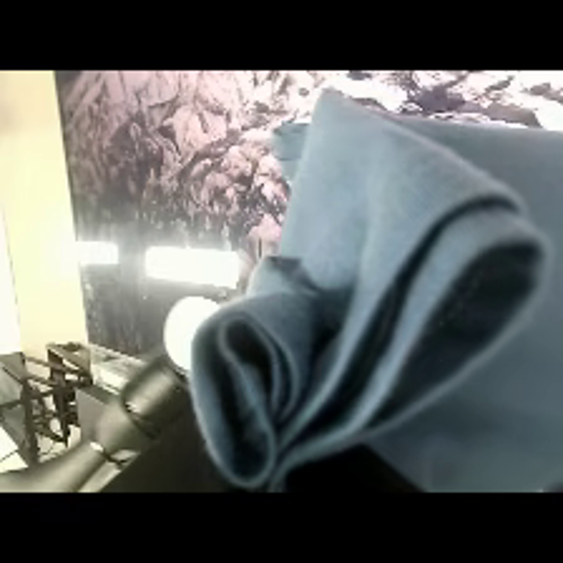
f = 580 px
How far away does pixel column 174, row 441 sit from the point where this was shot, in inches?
Approx. 5.8in.
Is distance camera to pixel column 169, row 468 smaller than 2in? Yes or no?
No.
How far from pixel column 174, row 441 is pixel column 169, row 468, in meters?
Approx. 0.014m.
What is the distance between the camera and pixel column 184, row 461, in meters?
Approx. 0.137m.
